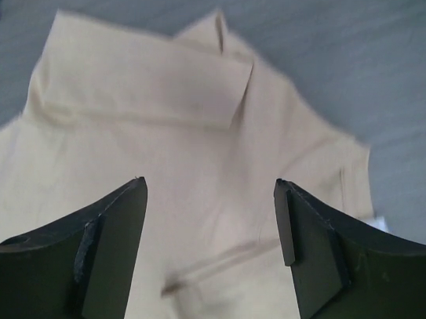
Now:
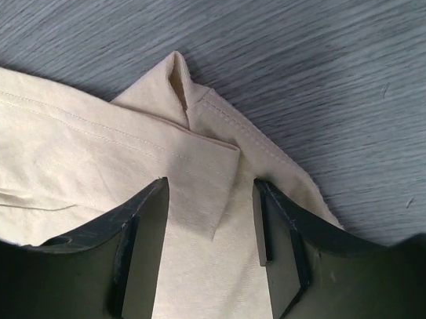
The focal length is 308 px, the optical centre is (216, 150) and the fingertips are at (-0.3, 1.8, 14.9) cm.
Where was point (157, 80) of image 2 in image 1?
[206, 25]
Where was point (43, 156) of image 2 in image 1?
[102, 79]
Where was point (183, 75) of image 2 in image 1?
[222, 24]
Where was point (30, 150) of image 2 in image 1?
[91, 75]
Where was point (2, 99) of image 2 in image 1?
[74, 39]
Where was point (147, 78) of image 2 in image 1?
[199, 25]
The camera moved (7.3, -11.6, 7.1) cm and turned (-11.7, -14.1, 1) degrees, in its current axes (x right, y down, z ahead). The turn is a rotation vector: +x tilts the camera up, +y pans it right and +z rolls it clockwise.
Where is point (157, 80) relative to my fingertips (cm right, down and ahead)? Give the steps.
Match in image 1: (206, 25)
Lens distortion: small
With the camera's turn undone = (206, 25) rotated by (11.7, 14.1, -1) degrees = (283, -61)
Shift in y = -61 − 80 = -141 px
Pixels from centre = -61 − 150 = -211 px
Depth = (focal length × move down − pixels from centre × move ahead) ÷ shift = (308 × (-11.6) − (-211) × 7.1) ÷ (-141) = (-3572.8 − (-1498.1)) ÷ (-141) = -2074.7 ÷ (-141) = 14.7 cm
Right of the camera = (x − centre x) × depth ÷ focal length = (157 − 216) × 14.7 ÷ 308 = -2.8 cm
Down from the camera = (y − centre y) × depth ÷ focal length = (80 − 150) × 14.7 ÷ 308 = -3.3 cm
From the fingertips = (right, down, depth) − fingertips = (-2.8, -3.3, 14.7) − (-0.3, 1.8, 14.9) = (-2.5, -5.1, -0.2) cm
Is that point where the fingertips would close? no
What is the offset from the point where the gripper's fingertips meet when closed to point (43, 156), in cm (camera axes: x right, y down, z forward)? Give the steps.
Match in image 1: (102, 79)
Lens distortion: small
With the camera's turn undone = (102, 79) rotated by (11.7, 14.1, -1) degrees = (176, 16)
Shift in y = 16 − 156 = -140 px
Pixels from centre = 16 − 150 = -134 px
Depth = (focal length × move down − pixels from centre × move ahead) ÷ shift = (308 × (-11.6) − (-134) × 7.1) ÷ (-140) = (-3572.8 − (-951.4)) ÷ (-140) = -2621.4 ÷ (-140) = 18.7 cm
Right of the camera = (x − centre x) × depth ÷ focal length = (43 − 216) × 18.7 ÷ 308 = -10.5 cm
Down from the camera = (y − centre y) × depth ÷ focal length = (156 − 150) × 18.7 ÷ 308 = 0.4 cm
From the fingertips = (right, down, depth) − fingertips = (-10.5, 0.4, 18.7) − (-0.3, 1.8, 14.9) = (-10.2, -1.4, 3.8) cm
Is that point where the fingertips would close? no
